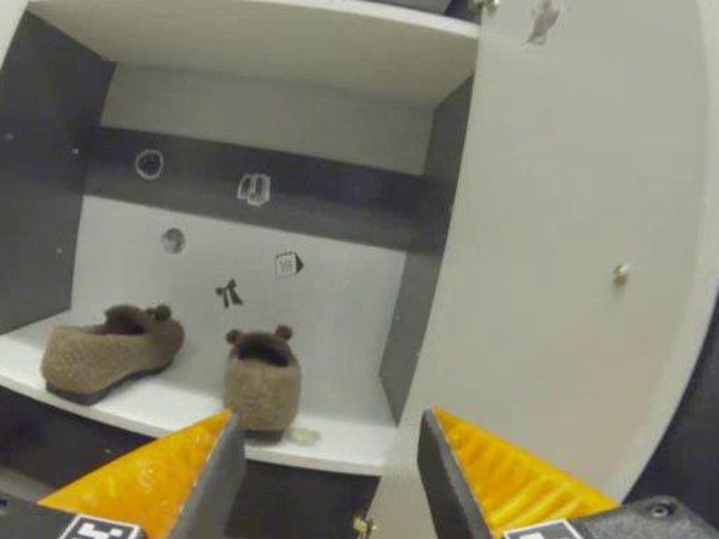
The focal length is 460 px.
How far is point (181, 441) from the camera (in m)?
0.123
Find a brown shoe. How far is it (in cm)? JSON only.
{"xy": [262, 418], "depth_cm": 38.8}
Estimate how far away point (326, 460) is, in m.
0.381
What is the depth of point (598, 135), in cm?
17.6
